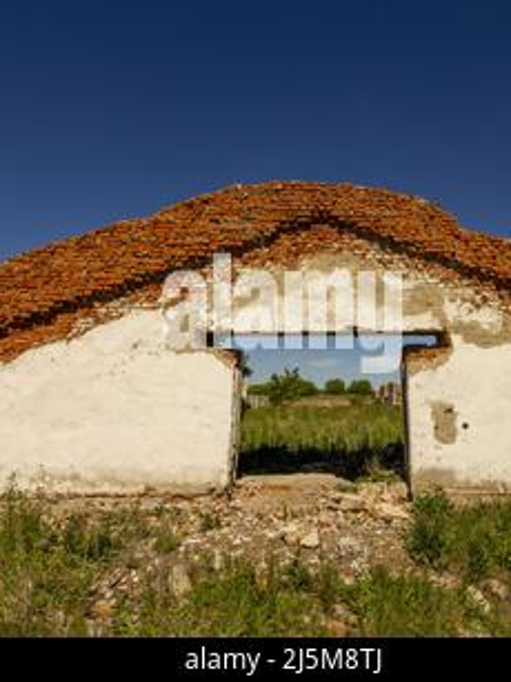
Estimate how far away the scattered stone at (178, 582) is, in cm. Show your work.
Endpoints: (180, 564), (180, 596)
Real size ≈ 28.8 cm
Apparent size = 596 - 564 = 32 px
Focal length ≈ 550 px
Depth = focal length · real size / apparent size = 550 · 28.8 / 32 = 495.0 cm
